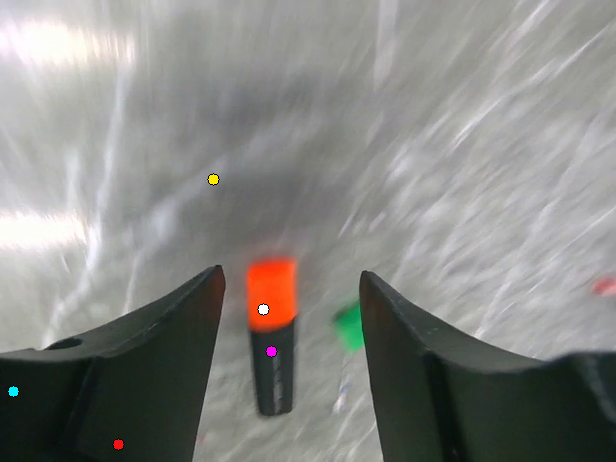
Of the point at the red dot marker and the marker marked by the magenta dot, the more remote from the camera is the marker marked by the magenta dot.
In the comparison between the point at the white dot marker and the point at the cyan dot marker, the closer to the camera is the point at the cyan dot marker.
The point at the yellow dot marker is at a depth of 18.2 cm.
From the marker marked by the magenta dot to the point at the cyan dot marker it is 17.0 cm.
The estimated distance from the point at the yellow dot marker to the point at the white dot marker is 7.2 cm.
